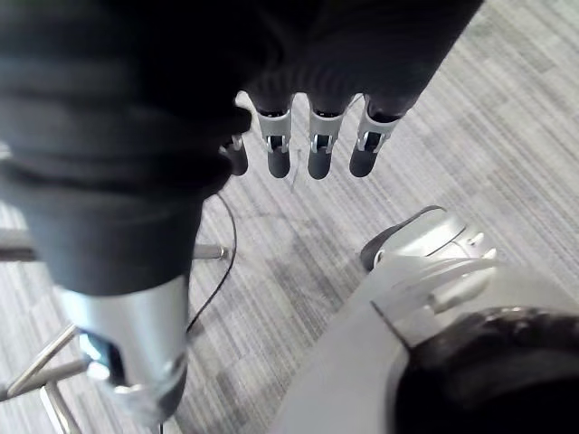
Find the depth of the surface at (x=505, y=210). Answer in a sentence.
Answer: The depth of the surface at (x=505, y=210) is 504 millimeters.
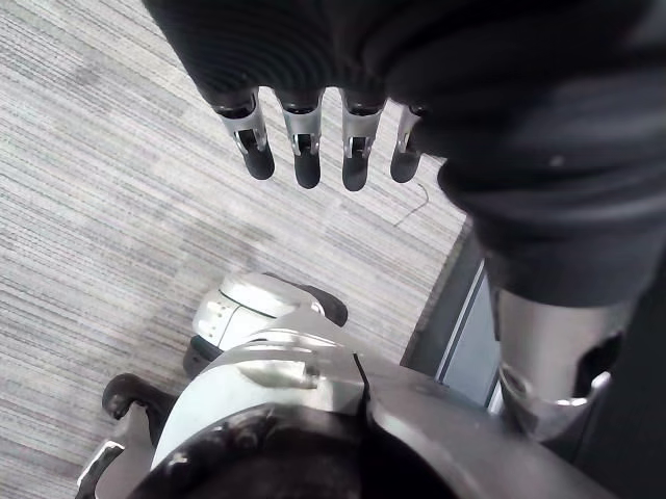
Find the depth of the surface at (x=380, y=306). Answer in a sentence.
Answer: The depth of the surface at (x=380, y=306) is 613 millimeters.
